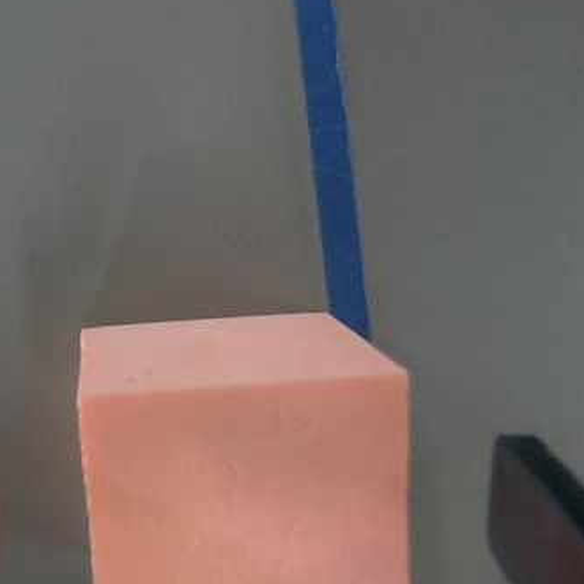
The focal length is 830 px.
Give the depth of the orange block at (243, 439) relative to the camera. I need it in centimetres. No need to be exact. Number only.
=> 15
